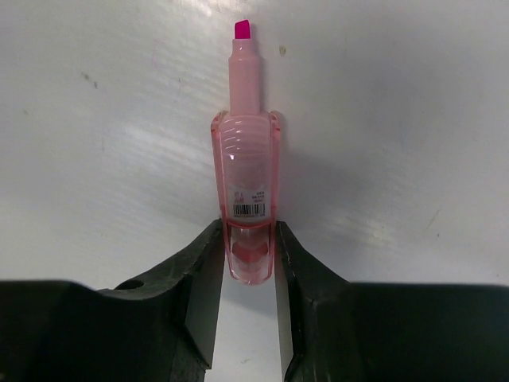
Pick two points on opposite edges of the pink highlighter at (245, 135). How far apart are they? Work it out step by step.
Actual span ~ 11.1 cm
Edge pixels: (245, 19), (245, 282)
Span in the image = 282 - 19 = 263 px
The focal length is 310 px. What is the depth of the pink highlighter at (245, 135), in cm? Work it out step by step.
Depth = focal length * actual span / span in the image = 310 * 11.1 / 263 = 13.1 cm
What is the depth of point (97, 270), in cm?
16.7
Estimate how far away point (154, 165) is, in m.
0.138
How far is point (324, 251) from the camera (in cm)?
15.3
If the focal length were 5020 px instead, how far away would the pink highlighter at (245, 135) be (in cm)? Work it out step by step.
Depth = focal length * actual span / span in the image = 5020 * 11.1 / 263 = 211.9 cm
